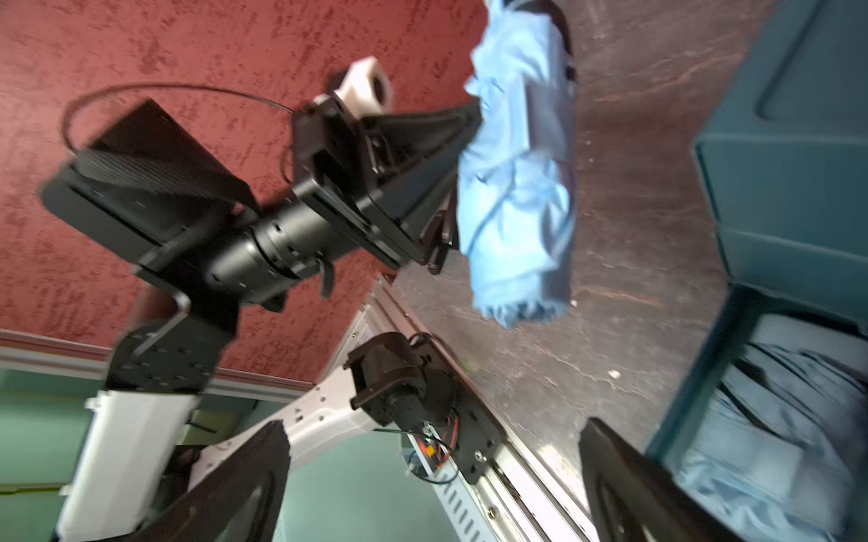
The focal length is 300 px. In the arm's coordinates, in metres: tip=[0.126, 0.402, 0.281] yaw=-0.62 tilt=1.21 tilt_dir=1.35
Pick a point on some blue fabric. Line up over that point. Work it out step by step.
Blue fabric: at (516, 183)
Going straight down, the gripper lands at: (658, 465)
Offset right in the image ≈ 0.033 m, ignoring height (the point only appears left of the landing spot because of the viewpoint)
Offset up in the image ≈ 0.098 m
Image right, in the arm's axes = (cos(yaw), sin(yaw)) = (cos(-0.62), sin(-0.62)) = (0.814, -0.581)
Image up, in the arm's axes = (-sin(yaw), cos(yaw)) = (0.581, 0.814)
Move = offset right × image right + offset up × image up = 0.033 × (0.814, -0.581) + 0.098 × (0.581, 0.814) = (0.084, 0.061) m
Target = tip + move = (0.126, 0.402) + (0.084, 0.061) = (0.210, 0.463) m
Distance to move = √(0.084² + 0.061²) = 0.104 m
Already lined up (within 0.02 m)? 0.104 ≥ 0.02, so no
